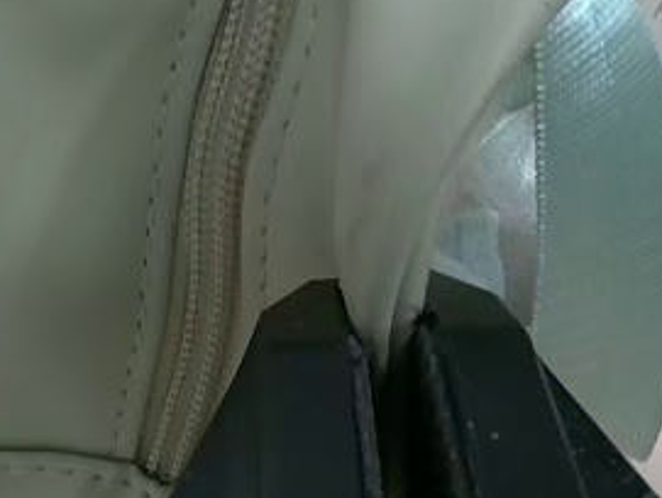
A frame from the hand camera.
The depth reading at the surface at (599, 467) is seven centimetres.
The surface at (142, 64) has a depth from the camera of eleven centimetres.
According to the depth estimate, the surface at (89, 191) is eleven centimetres from the camera.
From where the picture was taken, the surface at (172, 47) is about eleven centimetres away.
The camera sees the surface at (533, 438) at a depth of seven centimetres.
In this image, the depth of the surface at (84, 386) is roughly twelve centimetres.
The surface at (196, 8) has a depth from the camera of eleven centimetres.
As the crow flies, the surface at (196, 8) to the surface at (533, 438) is six centimetres.
